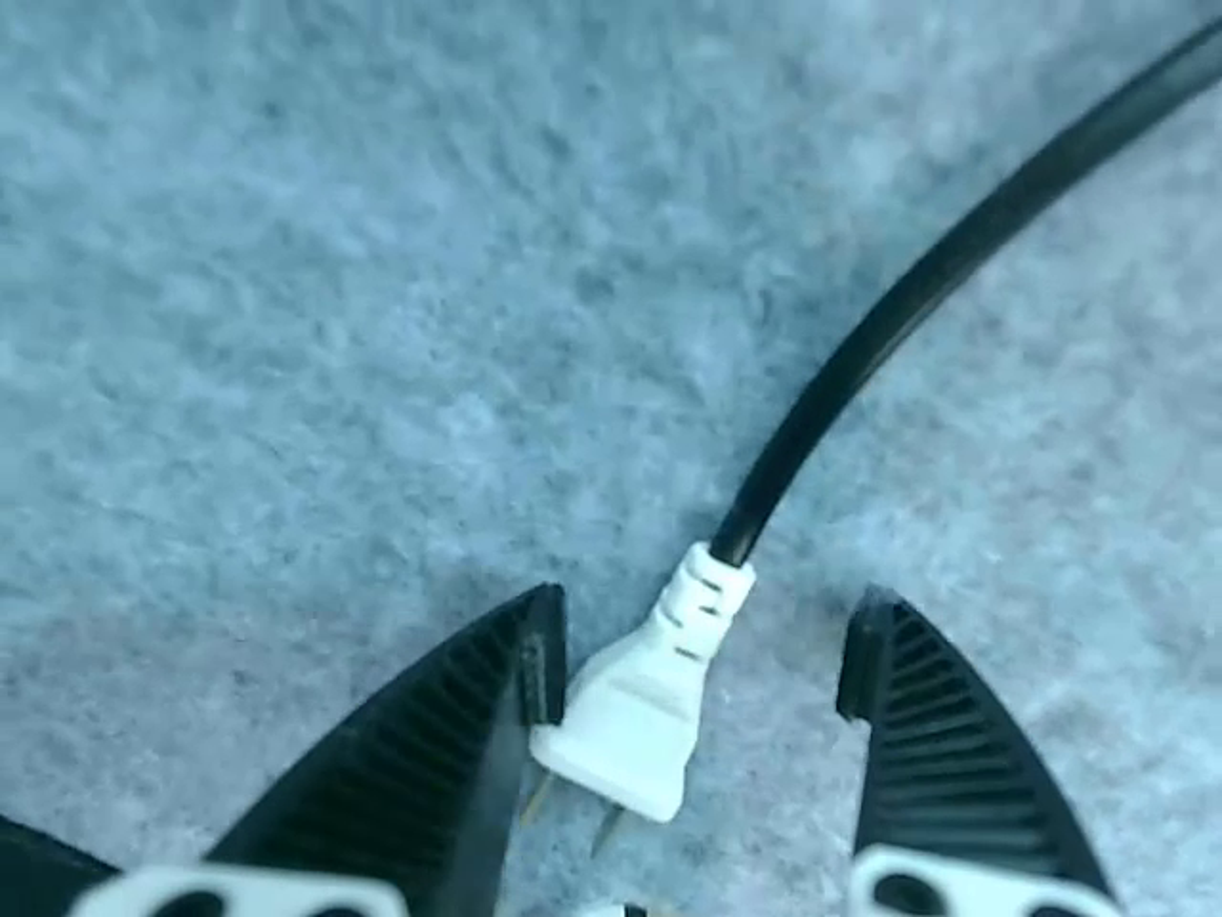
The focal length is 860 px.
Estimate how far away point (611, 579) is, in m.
0.12
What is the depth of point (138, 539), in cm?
11.9
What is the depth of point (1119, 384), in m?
0.11
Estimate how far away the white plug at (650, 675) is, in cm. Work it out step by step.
Real span: about 3.7 cm
Edge pixels: (595, 791), (709, 555)
Span in pixels = sqrt((709 - 595)^2 + (791 - 555)^2) = 262 px
Distance = focal length * real span / span in pixels = 860 * 3.7 / 262 = 12.1 cm
